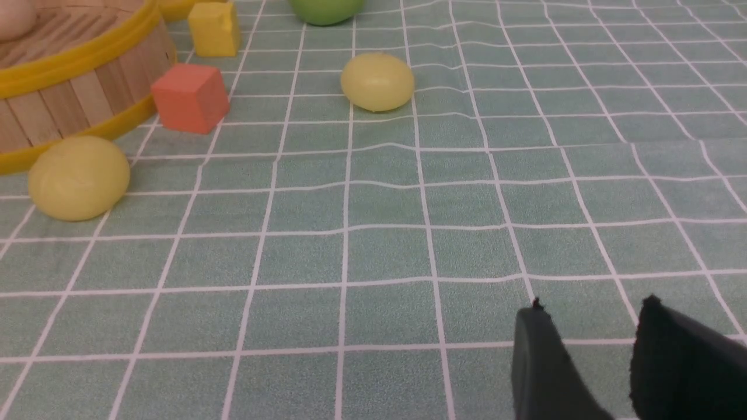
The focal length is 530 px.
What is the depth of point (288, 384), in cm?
23.6
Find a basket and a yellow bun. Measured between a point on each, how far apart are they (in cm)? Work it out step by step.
Basket: at (81, 69), depth ≈ 37.0 cm
Yellow bun: at (377, 79), depth ≈ 40.0 cm
Offset across the image ≈ 20.5 cm
Depth offset = 40.0 - 37.0 = 3.0 cm
Distance = √(offset across the image² + depth offset²) = √(20.5² + 3.0²) = 20.7 cm
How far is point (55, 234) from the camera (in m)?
0.33
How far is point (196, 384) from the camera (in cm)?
24.2
